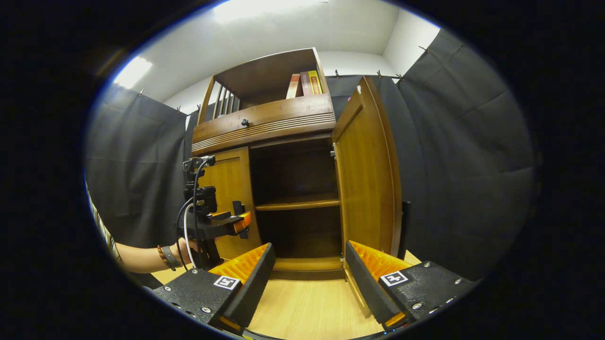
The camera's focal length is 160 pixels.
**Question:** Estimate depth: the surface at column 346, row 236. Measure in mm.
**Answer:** 371 millimetres.

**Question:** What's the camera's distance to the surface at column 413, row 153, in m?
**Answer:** 0.829 metres.

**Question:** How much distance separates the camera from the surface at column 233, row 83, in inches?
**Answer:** 29.1 inches.

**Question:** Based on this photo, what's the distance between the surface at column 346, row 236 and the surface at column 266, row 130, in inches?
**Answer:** 17.1 inches.

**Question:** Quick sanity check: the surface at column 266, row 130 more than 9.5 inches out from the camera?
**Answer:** Yes.

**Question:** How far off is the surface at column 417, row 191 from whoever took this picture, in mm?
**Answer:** 812 millimetres.

